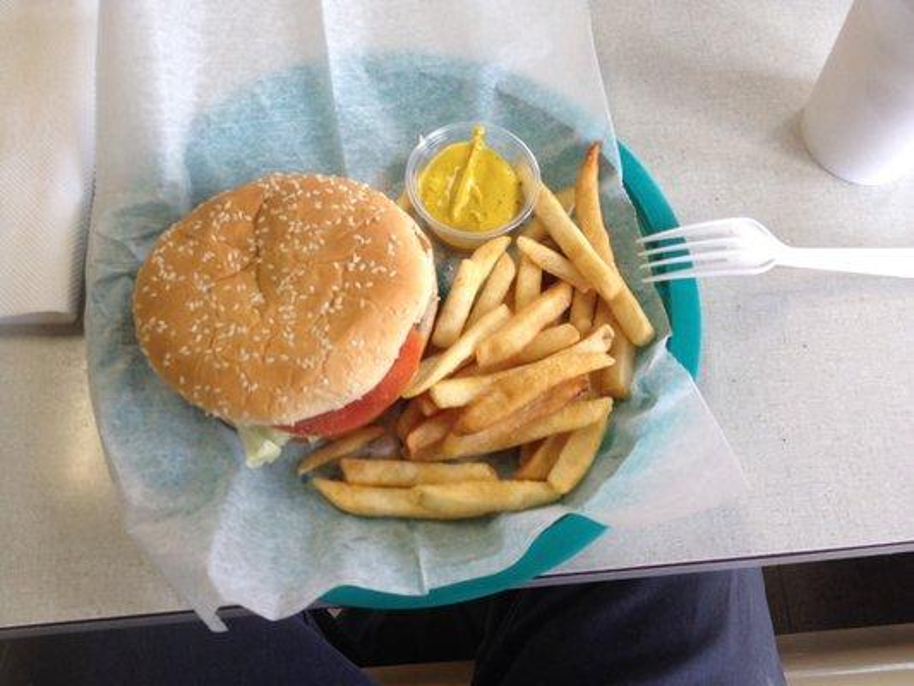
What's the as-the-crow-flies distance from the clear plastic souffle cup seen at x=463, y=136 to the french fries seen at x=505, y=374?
12.9 cm.
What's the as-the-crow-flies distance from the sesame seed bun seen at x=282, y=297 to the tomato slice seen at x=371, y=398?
5.3 cm.
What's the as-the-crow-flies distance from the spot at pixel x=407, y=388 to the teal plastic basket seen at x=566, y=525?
8.3 cm.
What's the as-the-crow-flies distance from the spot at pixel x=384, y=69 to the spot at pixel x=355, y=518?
20.9 cm.
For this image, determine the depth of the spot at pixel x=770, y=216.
56.2 cm.
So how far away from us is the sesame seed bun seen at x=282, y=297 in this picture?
49.1 cm.
